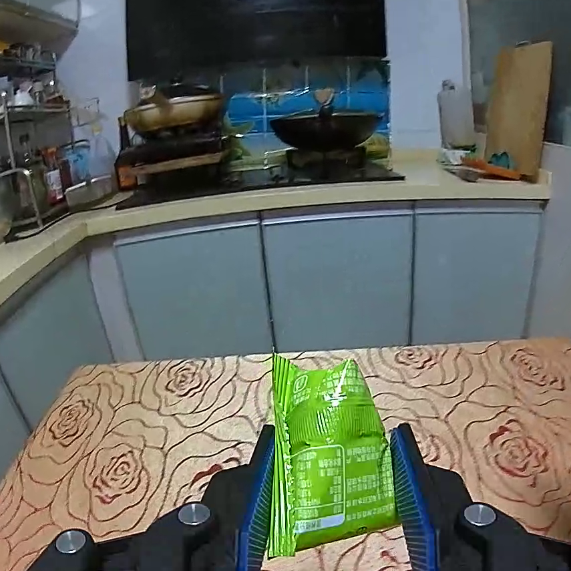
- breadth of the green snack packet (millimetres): 30
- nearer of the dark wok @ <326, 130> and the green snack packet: green snack packet
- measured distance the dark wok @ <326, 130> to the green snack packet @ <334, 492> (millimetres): 1023
